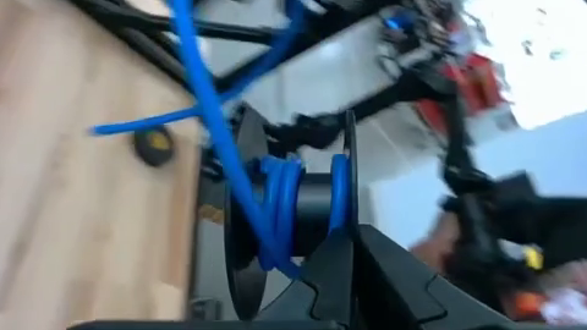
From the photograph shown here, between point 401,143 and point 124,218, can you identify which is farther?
point 401,143

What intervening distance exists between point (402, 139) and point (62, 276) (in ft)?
16.118

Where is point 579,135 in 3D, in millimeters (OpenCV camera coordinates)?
(2593, -272, 3448)

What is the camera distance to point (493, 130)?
390.2 cm

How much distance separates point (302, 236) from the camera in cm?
11.5

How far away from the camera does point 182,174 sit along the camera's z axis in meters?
0.698

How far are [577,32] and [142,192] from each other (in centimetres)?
433.8

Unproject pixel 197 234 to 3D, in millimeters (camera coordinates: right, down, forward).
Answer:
(-161, 117, 675)

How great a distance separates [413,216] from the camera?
3.624 meters

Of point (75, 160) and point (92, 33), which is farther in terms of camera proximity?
point (92, 33)

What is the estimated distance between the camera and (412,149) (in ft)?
16.609

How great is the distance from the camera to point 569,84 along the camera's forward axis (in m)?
3.752

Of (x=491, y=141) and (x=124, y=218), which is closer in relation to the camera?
(x=124, y=218)

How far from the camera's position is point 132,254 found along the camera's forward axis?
1.819 ft

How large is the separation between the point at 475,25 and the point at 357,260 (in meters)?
4.857

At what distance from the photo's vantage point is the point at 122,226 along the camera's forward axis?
0.558 m

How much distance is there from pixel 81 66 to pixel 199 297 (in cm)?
39.0

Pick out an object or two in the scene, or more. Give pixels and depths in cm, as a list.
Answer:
- black spool (313, 208): 11.4 cm
